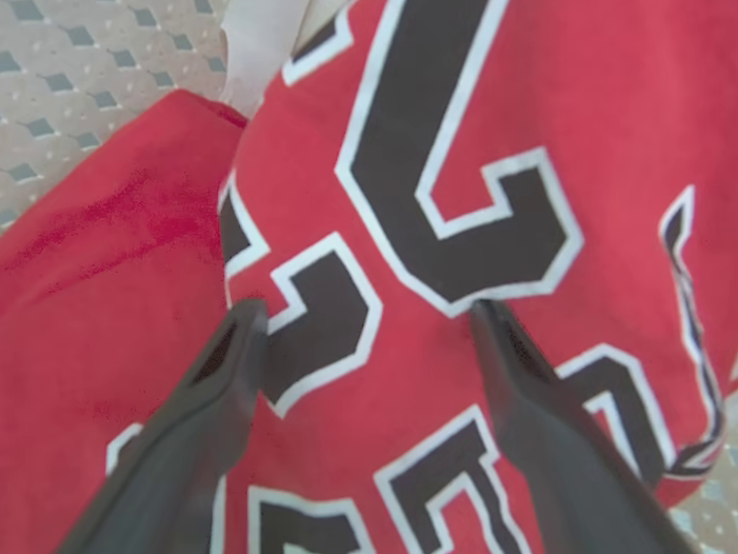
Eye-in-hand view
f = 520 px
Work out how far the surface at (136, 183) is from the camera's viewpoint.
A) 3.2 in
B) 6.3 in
B
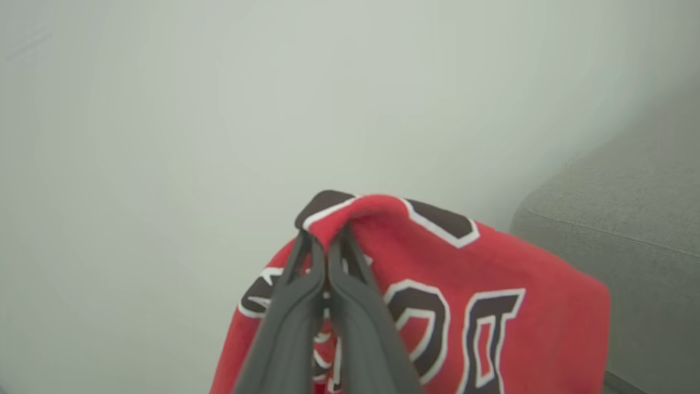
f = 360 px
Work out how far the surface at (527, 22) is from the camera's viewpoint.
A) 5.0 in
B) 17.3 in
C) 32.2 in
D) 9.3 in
C
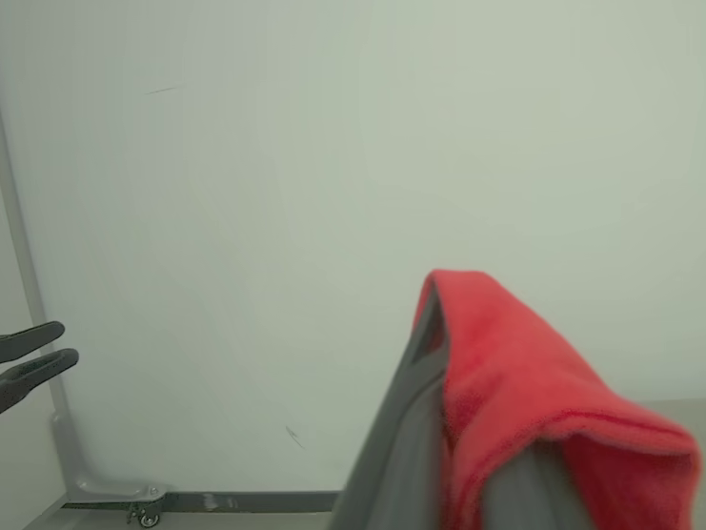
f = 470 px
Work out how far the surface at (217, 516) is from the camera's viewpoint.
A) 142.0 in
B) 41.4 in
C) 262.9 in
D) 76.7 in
B
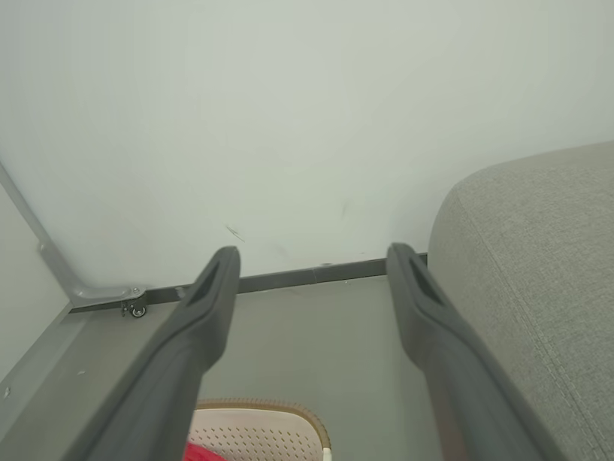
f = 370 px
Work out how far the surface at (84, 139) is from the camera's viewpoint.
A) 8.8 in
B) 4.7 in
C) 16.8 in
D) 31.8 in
D
